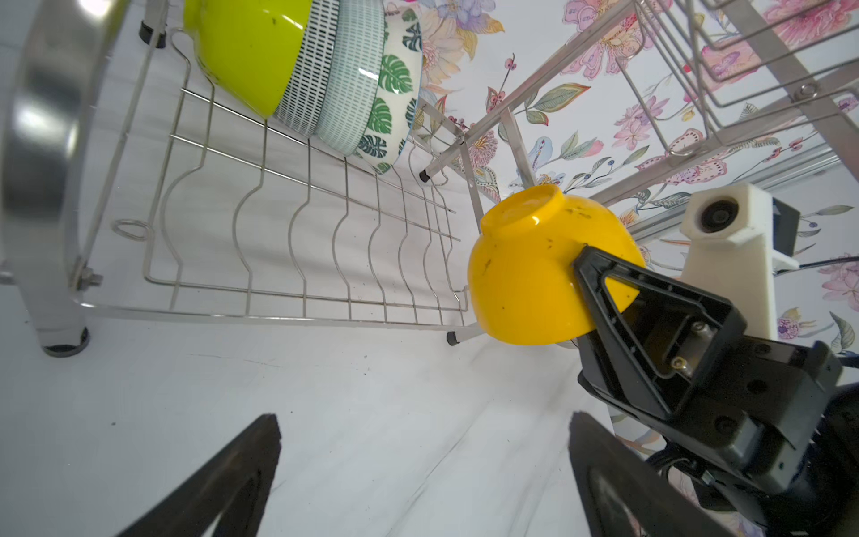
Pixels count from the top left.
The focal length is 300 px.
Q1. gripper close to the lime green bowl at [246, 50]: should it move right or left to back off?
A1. Right

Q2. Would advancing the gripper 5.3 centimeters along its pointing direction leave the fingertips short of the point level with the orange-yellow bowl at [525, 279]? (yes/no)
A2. Yes

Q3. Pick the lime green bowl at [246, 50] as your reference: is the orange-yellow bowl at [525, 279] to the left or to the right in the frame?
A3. Right

